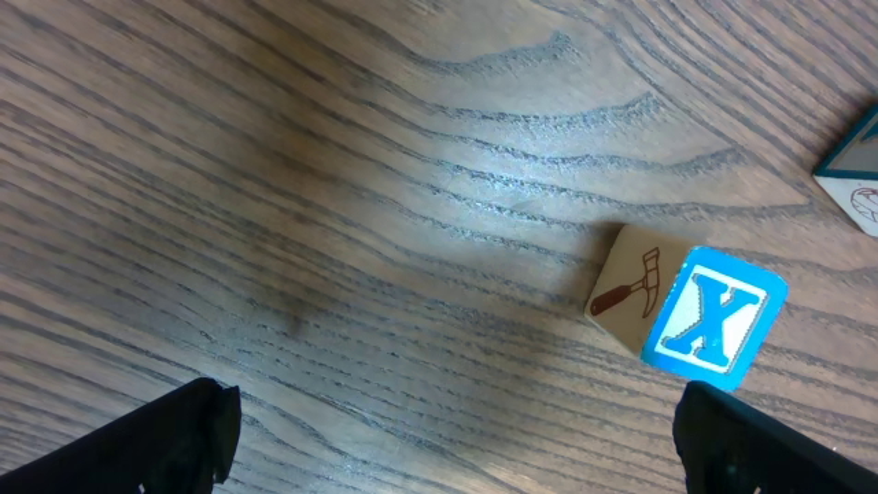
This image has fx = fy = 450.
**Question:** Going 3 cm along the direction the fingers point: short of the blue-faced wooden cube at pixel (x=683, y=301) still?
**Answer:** No.

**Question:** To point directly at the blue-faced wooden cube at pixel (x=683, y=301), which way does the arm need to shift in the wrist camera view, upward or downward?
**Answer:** Up.

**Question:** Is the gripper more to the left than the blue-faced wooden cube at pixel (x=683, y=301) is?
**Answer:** Yes.

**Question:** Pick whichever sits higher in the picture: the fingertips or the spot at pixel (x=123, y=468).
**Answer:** The fingertips.

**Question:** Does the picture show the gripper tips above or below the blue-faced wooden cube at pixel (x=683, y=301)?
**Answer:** Below.

